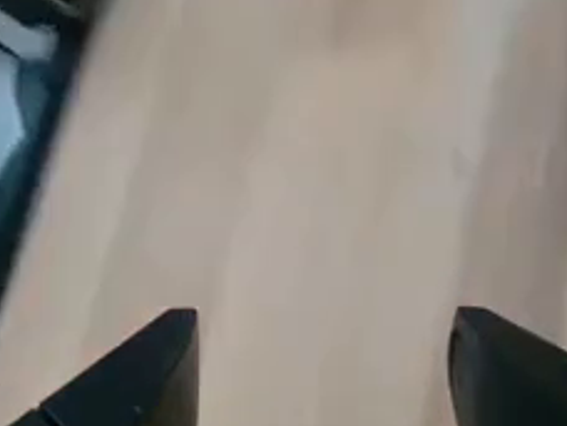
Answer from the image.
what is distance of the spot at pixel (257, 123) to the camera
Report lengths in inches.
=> The camera is 9.5 inches from the spot at pixel (257, 123).
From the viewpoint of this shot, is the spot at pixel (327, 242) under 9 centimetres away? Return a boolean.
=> False
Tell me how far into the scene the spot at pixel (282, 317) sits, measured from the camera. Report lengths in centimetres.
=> 21.3 centimetres.
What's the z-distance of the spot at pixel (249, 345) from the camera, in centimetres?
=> About 21.5 centimetres from the camera.
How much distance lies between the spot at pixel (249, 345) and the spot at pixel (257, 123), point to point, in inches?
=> Estimated: 2.7 inches.
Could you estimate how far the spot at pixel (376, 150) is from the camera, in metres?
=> It's roughly 0.215 metres from the lens.
